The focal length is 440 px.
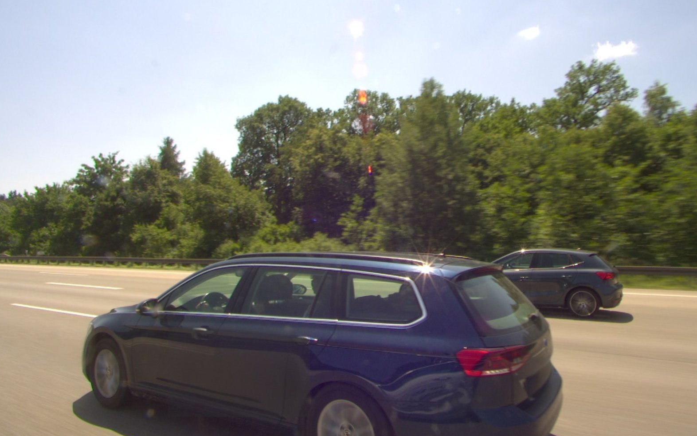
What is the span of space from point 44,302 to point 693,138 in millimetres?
36277

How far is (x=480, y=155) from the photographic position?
1534 inches

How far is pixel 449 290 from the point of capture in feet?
8.13

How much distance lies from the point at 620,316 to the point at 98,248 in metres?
50.0

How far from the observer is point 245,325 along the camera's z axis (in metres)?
3.12

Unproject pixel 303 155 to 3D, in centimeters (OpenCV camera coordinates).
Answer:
(-444, -603, 4449)

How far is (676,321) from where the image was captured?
8.36 meters

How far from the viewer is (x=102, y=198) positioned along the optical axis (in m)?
47.5

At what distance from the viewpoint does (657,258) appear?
65.8 feet

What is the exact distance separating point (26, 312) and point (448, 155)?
83.1 ft

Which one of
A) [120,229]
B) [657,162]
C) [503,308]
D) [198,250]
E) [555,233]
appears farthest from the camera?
[120,229]

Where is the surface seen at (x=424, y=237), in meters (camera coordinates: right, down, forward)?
(5.09, 1.24, 28.52)

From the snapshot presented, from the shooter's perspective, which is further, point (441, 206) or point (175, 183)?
point (175, 183)

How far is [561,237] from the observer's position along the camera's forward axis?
69.9 feet

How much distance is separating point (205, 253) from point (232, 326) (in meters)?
37.7

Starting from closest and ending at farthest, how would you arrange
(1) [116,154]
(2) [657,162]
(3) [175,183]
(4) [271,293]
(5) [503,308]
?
(5) [503,308] → (4) [271,293] → (2) [657,162] → (3) [175,183] → (1) [116,154]

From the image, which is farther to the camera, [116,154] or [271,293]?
[116,154]

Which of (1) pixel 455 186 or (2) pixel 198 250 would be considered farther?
(2) pixel 198 250

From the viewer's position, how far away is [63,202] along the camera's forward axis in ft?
167

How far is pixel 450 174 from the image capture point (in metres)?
25.7

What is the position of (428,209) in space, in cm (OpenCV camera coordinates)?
(525, -55, 2846)

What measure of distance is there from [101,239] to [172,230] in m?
9.05

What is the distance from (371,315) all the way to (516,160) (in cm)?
3358
